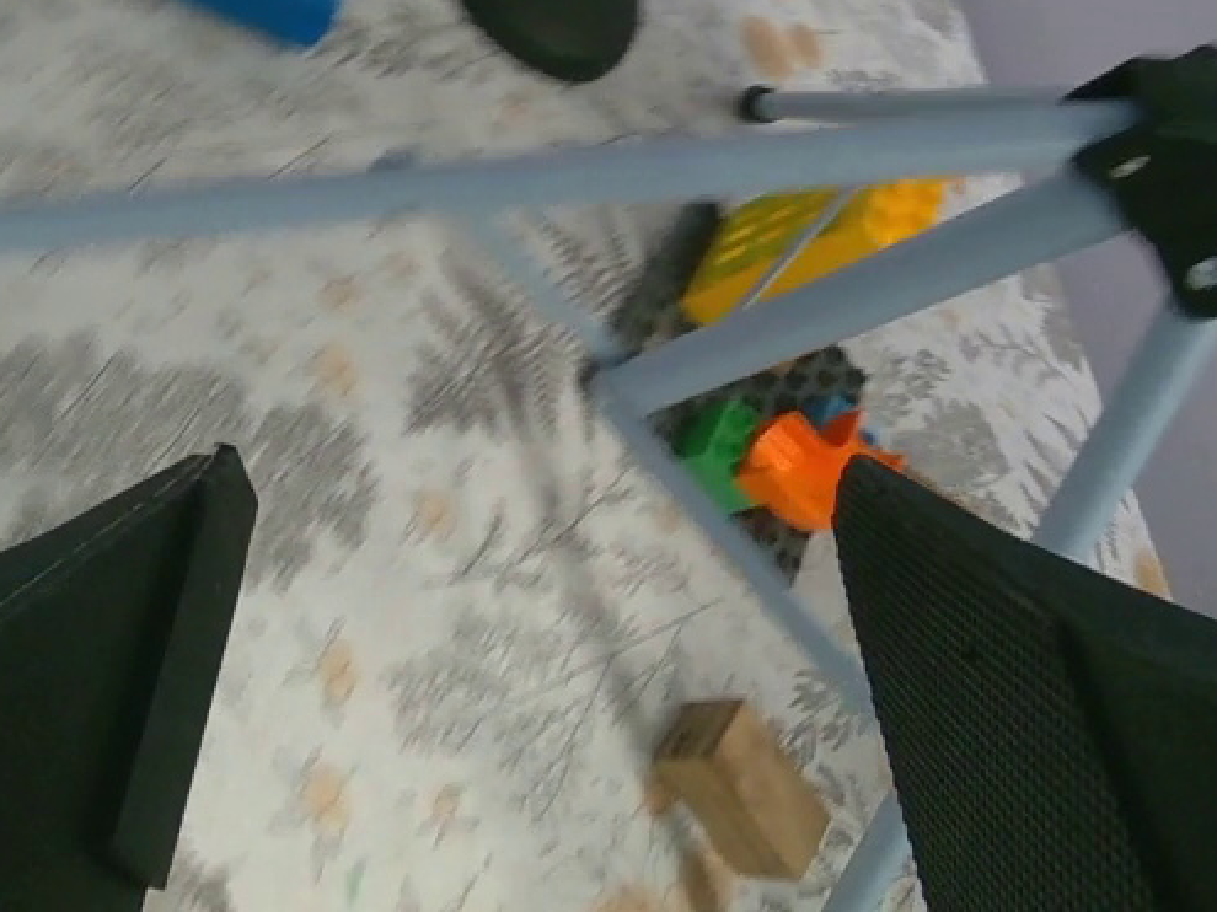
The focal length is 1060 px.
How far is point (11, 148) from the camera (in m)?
0.309
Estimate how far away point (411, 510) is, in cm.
35.4
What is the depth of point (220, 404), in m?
0.324
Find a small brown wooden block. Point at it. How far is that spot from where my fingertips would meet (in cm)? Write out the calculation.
Where the fingertips would meet: pixel (532, 467), depth ~ 14.9 cm
Small brown wooden block: pixel (728, 770), depth ~ 36.4 cm
Forward = object depth - fingertip depth = 36.4 - 14.9 = 21.5 cm
Right of the fingertips ~ 6.5 cm
Down from the fingertips ~ 13.2 cm
Distance = sqrt(forward**2 + right**2 + down**2) = sqrt(21.5**2 + 6.5**2 + 13.2**2) = 26.1 cm
